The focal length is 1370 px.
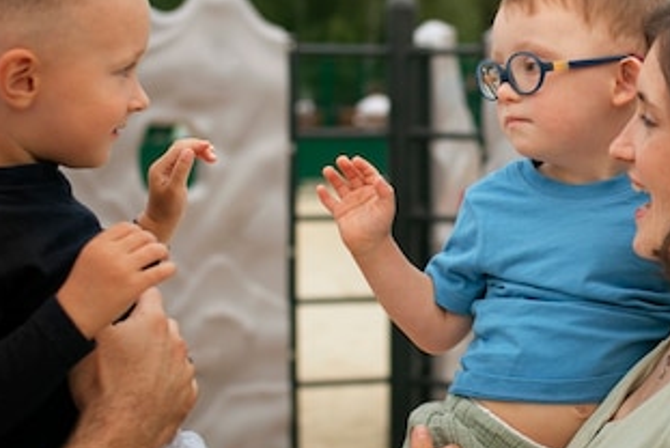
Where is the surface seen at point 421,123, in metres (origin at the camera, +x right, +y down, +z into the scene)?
(0.45, -0.53, 7.23)

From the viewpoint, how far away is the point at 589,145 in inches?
81.8

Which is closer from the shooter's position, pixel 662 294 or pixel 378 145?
pixel 662 294

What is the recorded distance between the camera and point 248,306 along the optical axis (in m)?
6.99

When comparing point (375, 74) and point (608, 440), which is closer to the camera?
point (608, 440)

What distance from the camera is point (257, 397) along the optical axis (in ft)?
23.1

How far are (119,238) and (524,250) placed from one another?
0.71 m

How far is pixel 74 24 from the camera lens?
1.75 metres

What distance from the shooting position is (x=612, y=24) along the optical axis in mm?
2036

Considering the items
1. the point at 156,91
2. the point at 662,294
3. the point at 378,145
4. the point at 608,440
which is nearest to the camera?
the point at 608,440

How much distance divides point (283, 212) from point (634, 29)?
16.6 feet

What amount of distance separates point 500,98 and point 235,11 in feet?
16.1

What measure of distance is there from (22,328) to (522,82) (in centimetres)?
86

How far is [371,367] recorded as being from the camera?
10.0 m

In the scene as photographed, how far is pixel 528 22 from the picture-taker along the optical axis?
205 centimetres

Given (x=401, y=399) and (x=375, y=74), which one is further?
(x=375, y=74)

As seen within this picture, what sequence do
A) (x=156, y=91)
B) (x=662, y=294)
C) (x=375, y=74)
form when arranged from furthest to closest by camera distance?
(x=375, y=74)
(x=156, y=91)
(x=662, y=294)

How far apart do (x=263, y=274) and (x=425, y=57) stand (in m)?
1.41

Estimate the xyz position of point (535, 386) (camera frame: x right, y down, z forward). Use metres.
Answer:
(0.30, 0.24, 2.01)

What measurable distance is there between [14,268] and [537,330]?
0.80m

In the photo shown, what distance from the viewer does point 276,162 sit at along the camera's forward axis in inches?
273

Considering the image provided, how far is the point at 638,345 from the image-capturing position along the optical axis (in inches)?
79.3

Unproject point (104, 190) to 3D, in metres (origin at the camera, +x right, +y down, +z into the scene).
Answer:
(-1.09, -0.16, 6.50)
